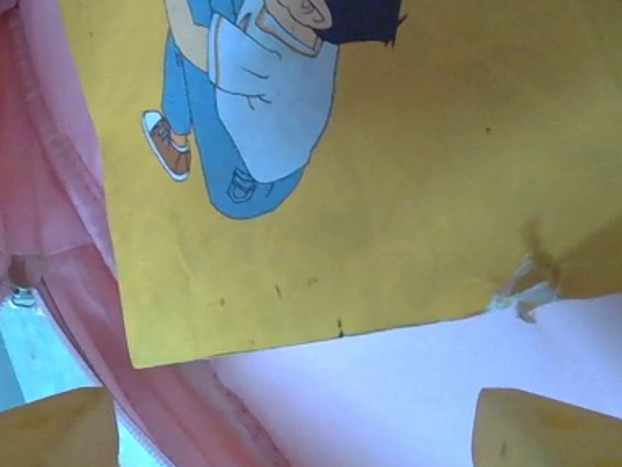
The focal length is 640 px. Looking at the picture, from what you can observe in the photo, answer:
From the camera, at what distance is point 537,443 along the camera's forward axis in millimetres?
76

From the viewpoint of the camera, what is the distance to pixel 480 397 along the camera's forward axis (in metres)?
0.09

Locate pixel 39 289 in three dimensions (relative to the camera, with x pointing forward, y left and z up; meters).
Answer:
(0.204, 0.086, -0.018)

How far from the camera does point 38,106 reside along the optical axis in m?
0.25

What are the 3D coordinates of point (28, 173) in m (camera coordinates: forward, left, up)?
(0.230, 0.103, 0.022)

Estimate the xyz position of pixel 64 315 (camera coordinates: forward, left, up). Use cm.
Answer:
(19.9, 7.6, -2.5)

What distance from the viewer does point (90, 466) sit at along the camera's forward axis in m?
0.09

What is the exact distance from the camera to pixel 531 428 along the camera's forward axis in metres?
0.08

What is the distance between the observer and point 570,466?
2.80 inches

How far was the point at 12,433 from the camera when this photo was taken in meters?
0.08

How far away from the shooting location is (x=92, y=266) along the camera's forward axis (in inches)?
8.36

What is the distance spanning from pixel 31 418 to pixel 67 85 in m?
0.18

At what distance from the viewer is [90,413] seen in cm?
8.4

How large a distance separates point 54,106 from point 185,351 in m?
0.13
